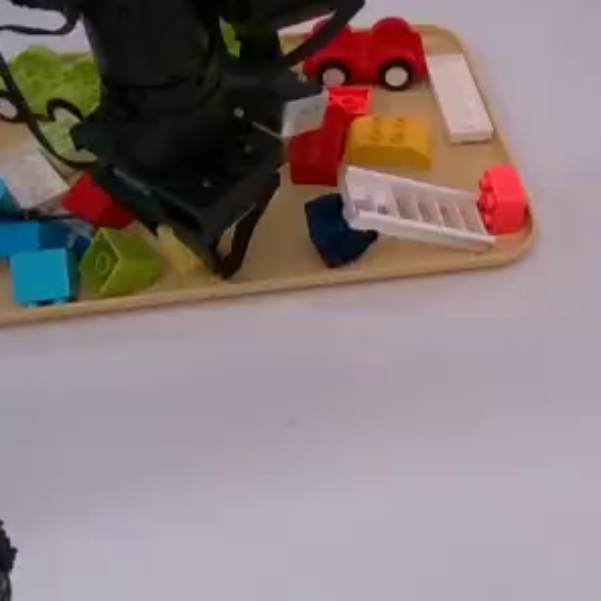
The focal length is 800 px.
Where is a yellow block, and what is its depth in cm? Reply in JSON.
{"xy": [386, 139], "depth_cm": 55.6}
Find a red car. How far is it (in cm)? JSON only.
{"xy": [368, 55], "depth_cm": 61.6}
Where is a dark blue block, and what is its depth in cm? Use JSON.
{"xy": [336, 232], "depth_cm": 47.8}
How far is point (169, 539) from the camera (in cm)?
38.7
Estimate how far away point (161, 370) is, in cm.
45.2
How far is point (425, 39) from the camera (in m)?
0.672
